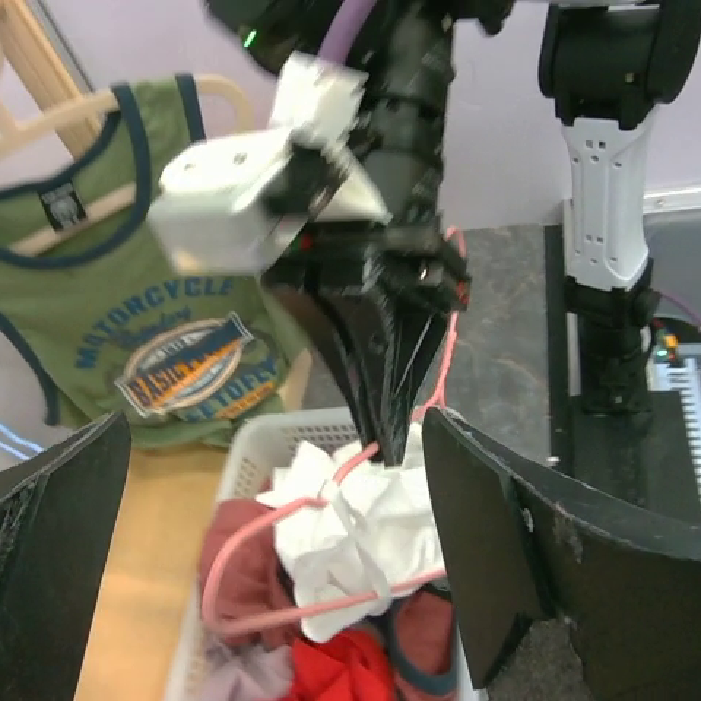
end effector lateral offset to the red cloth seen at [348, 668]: 57 mm to the right
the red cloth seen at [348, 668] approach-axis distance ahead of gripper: 17 mm
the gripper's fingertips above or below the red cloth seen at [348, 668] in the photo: above
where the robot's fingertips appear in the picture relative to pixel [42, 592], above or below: above
